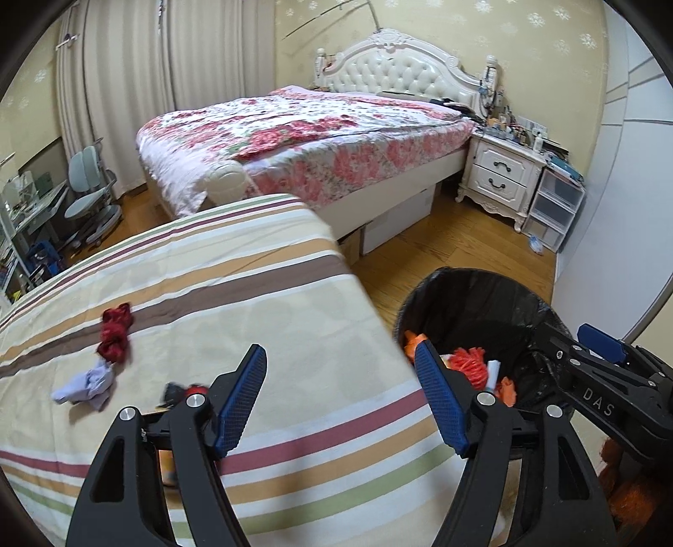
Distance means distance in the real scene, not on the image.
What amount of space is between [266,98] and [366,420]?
2.414 metres

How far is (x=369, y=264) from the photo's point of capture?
1.199 meters

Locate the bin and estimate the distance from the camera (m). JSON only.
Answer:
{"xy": [471, 307], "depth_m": 0.358}

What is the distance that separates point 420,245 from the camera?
4.309ft

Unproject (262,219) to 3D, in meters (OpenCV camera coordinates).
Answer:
(-0.098, -0.081, 0.310)

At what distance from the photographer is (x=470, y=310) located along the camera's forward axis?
35.9 cm

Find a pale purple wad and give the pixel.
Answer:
(86, 385)

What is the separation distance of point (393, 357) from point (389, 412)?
0.141 feet

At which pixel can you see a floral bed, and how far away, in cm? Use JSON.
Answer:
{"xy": [311, 135], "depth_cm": 63.9}

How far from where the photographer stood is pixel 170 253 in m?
0.260

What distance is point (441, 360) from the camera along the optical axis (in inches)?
3.85

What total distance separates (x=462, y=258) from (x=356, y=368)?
1.268 metres

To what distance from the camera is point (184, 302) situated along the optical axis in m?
0.207

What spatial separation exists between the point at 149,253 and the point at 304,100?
1891 millimetres

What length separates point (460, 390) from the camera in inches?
3.14

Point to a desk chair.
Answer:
(86, 198)

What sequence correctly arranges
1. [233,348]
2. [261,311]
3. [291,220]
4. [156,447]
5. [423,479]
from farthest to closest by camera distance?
[291,220] > [261,311] > [233,348] > [423,479] > [156,447]

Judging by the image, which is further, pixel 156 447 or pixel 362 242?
pixel 362 242

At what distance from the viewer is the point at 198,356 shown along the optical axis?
0.562 ft

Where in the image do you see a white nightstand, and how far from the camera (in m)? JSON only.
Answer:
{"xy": [501, 173], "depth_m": 1.338}

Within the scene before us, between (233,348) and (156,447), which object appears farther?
(233,348)

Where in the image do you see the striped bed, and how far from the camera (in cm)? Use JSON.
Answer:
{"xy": [261, 303], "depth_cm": 21.1}

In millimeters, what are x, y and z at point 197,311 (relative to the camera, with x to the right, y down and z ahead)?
(-124, 25, 201)
